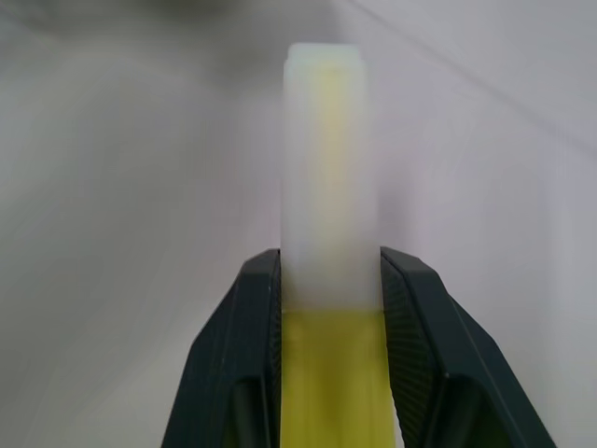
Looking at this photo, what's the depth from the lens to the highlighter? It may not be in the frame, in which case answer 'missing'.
Approximately 3.6 in.
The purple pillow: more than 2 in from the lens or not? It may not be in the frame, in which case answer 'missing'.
missing
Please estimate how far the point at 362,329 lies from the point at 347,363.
Approximately 0.3 in.
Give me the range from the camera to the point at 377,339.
Approximately 3.2 in.
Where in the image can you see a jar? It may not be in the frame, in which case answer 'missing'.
missing
